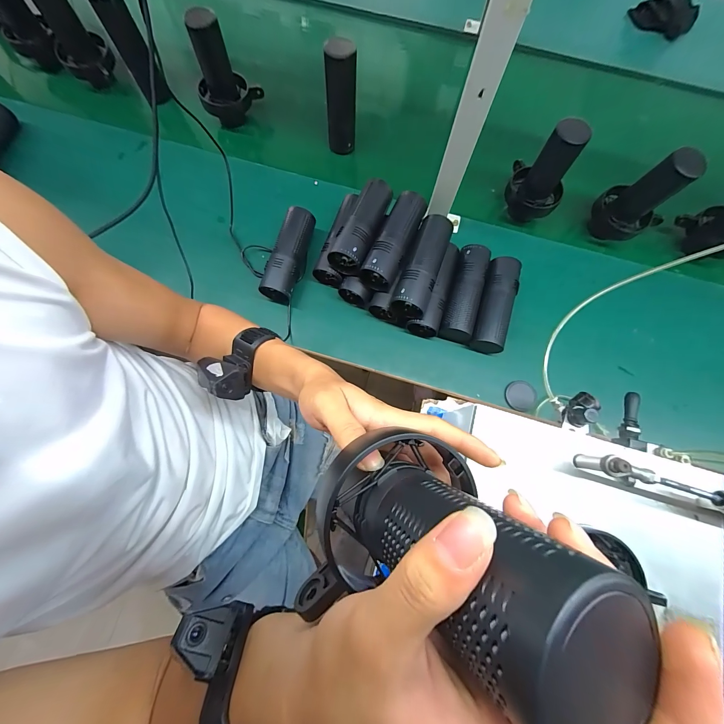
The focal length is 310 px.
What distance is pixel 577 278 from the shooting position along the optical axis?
1.940 ft

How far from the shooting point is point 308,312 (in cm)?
56.4

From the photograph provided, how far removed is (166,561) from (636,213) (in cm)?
86.4

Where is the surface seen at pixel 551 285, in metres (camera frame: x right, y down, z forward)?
(0.363, -0.147, 0.591)

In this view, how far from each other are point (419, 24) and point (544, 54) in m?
0.312

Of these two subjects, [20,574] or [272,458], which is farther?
[272,458]

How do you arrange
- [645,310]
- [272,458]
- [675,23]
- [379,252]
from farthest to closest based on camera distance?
[675,23] > [645,310] > [379,252] > [272,458]

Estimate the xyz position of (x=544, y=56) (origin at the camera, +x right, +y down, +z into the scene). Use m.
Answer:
(0.446, -0.747, 0.753)

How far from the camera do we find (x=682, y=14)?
0.750m

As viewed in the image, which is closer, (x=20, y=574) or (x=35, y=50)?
(x=20, y=574)

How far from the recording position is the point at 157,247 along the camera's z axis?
59.6cm

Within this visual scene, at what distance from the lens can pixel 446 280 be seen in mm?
529

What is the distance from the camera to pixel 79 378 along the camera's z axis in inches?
8.59

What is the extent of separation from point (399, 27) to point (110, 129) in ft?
2.369

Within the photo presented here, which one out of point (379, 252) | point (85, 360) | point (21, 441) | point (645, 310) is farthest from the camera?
point (645, 310)

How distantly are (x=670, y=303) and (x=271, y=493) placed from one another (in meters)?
0.752

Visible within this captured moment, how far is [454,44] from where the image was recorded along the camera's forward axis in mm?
763

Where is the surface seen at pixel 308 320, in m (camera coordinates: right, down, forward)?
(-0.097, -0.075, 0.565)

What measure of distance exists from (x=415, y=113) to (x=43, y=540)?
890 mm

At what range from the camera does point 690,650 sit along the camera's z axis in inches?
3.57

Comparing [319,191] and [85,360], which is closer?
[85,360]

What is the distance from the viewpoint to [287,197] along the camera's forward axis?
64.2 centimetres

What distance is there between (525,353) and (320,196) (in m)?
0.497
